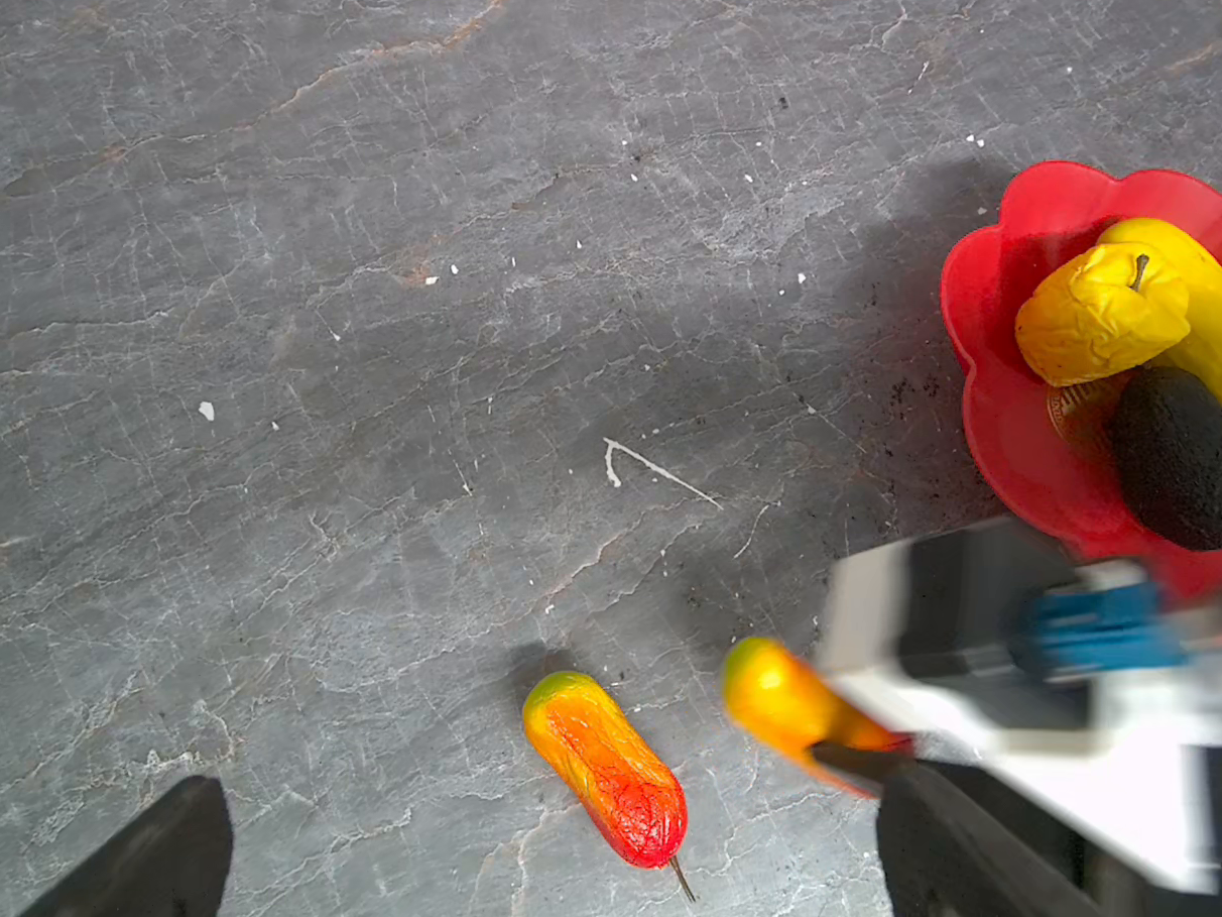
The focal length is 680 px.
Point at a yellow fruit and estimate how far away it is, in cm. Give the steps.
Position in the image: (1099, 316)
Edges: (1069, 261), (1131, 367)
Apparent size = √((1131 - 1069)² + (367 - 261)²) = 123 px
Actual size ≈ 6.1 cm
Depth = focal length × actual size / apparent size = 680 × 6.1 / 123 = 33.7 cm
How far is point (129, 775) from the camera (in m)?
0.290
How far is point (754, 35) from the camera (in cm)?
46.1
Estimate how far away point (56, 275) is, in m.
0.356
